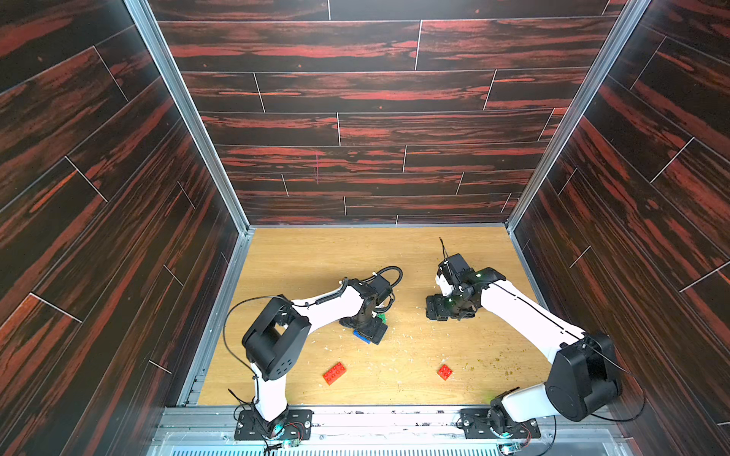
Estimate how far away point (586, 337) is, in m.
0.449
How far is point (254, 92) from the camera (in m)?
0.821
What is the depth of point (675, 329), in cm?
60.0
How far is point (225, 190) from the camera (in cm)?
107.5
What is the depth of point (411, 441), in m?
0.737
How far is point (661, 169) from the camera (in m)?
0.620
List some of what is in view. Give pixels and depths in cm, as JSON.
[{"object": "red lego brick", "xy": [336, 372], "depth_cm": 82.9}, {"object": "red small lego brick", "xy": [445, 372], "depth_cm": 82.6}]
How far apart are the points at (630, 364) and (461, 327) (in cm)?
41.6
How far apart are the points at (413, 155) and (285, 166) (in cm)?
45.9
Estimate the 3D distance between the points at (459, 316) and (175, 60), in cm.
105.2
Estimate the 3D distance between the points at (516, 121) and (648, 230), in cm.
47.7
